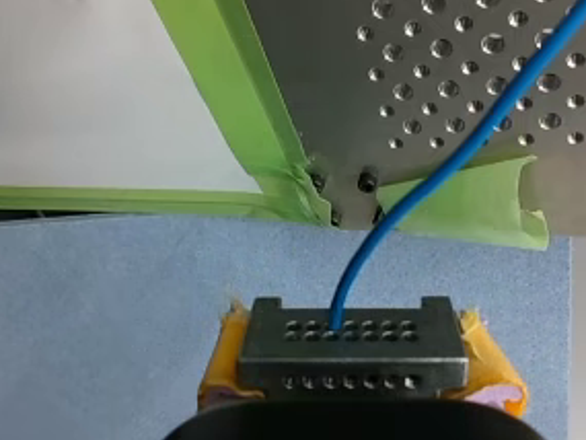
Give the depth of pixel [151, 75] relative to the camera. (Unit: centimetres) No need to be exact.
32 cm
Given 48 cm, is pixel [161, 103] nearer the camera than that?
yes
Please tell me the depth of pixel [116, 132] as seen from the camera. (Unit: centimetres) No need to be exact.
37 cm
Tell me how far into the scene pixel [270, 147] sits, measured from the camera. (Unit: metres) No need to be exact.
0.33 m
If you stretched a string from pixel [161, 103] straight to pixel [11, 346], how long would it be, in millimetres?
335 mm
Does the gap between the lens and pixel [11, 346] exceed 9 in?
yes
